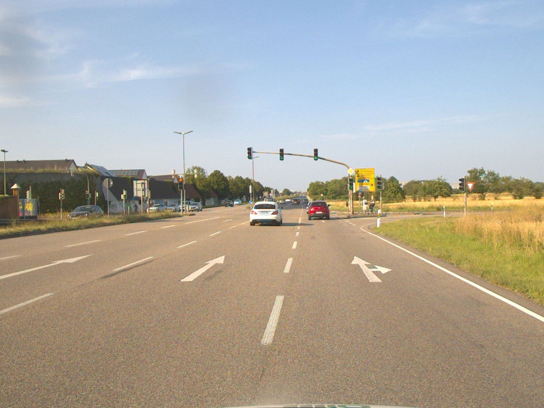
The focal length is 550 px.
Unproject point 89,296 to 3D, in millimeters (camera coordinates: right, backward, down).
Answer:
(-2865, -8807, 1390)

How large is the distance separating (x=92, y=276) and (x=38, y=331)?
466 centimetres

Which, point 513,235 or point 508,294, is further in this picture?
point 513,235

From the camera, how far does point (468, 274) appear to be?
11.0m

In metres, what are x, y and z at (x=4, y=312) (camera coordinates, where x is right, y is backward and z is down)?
(-3.63, -7.64, 1.41)

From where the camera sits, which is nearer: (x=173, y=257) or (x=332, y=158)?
(x=173, y=257)

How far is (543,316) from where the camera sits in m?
7.02

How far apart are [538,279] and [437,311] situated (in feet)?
10.4

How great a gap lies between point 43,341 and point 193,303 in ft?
8.30

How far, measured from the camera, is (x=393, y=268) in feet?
40.3

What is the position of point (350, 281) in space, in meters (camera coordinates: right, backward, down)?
(1.47, -10.27, 1.39)

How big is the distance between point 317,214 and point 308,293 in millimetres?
35015

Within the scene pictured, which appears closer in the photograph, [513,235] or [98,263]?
[98,263]

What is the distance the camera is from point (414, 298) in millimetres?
8424

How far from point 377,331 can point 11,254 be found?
12594mm

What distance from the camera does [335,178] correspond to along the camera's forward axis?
55.6 meters

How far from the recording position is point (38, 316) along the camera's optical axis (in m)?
7.47

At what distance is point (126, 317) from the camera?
724cm

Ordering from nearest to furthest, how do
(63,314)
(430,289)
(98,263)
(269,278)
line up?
1. (63,314)
2. (430,289)
3. (269,278)
4. (98,263)

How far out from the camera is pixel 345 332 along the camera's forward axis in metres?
6.32

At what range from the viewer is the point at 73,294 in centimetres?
902

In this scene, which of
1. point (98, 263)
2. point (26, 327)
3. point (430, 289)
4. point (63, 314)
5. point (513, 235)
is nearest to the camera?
point (26, 327)

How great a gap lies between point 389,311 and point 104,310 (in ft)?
13.0
